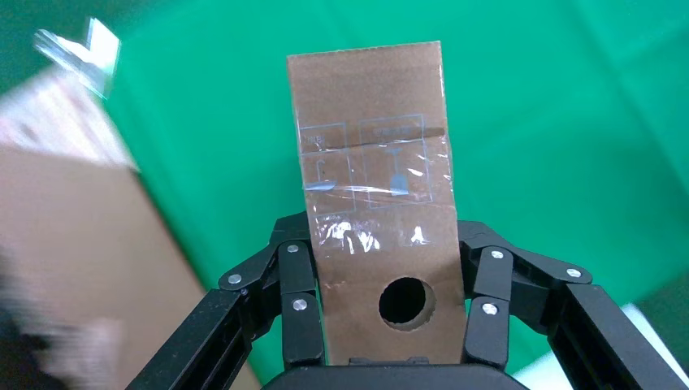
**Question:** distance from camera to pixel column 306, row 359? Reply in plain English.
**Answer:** Seen from the camera, pixel column 306, row 359 lies at a depth of 8.0 centimetres.

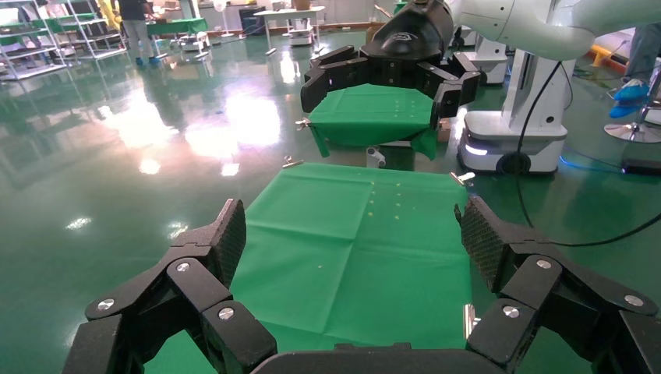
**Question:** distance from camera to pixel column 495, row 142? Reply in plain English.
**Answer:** Seen from the camera, pixel column 495, row 142 lies at a depth of 206.9 centimetres.

